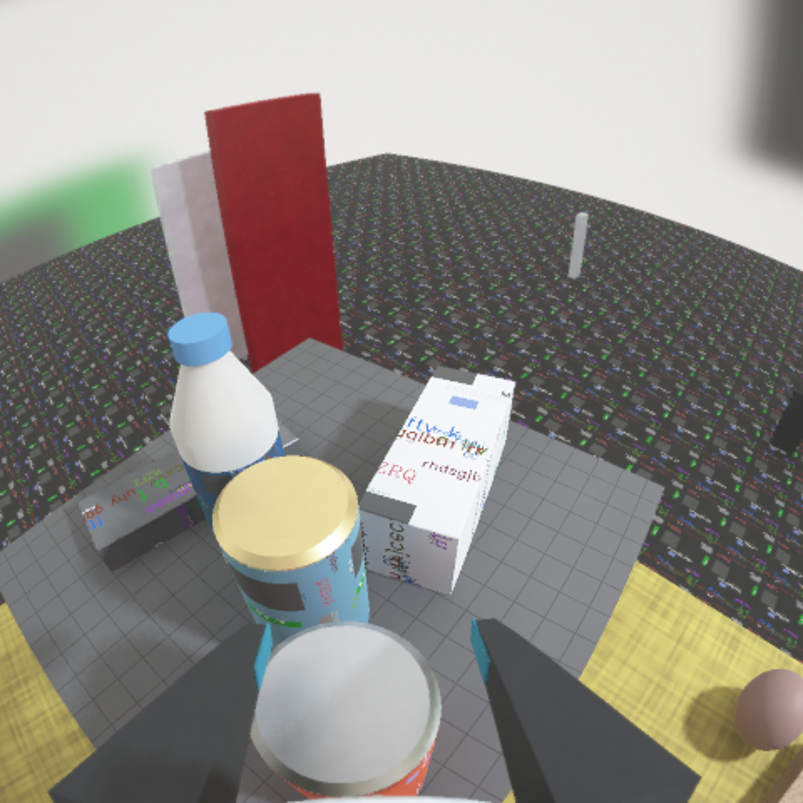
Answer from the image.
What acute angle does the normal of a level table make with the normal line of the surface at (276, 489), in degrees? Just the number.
0
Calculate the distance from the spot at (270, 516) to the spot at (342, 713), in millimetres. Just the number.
92
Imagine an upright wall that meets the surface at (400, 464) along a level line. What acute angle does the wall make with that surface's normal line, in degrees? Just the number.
0
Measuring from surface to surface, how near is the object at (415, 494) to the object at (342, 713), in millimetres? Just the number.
88
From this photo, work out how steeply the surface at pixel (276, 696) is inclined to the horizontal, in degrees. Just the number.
0
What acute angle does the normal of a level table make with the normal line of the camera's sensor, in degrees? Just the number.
52
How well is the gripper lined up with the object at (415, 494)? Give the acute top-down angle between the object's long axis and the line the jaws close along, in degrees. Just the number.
65
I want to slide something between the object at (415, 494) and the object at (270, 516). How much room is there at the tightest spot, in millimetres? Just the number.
19
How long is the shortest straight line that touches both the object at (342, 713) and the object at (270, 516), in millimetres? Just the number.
27
